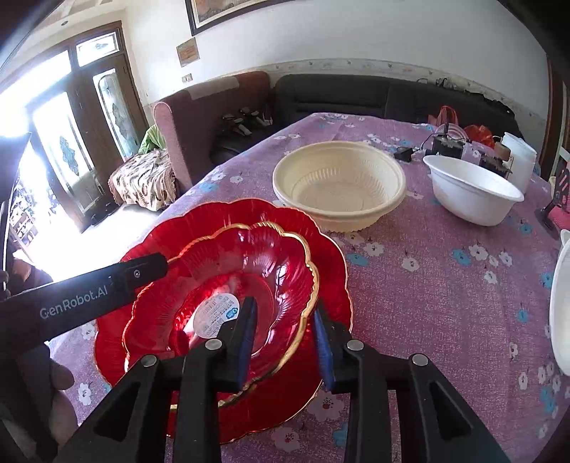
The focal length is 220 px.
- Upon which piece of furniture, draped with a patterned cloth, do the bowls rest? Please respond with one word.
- Table
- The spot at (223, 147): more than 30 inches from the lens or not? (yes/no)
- Yes.
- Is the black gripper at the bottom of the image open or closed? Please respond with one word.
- Open
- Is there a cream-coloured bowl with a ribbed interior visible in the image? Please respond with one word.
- Yes
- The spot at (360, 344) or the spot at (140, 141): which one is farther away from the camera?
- The spot at (140, 141).
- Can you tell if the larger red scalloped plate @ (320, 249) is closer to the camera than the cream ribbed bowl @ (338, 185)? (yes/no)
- Yes.
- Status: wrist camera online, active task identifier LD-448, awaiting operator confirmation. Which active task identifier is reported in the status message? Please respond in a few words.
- Task identifier LD-448
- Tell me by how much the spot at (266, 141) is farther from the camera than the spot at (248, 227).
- 9.1 inches.
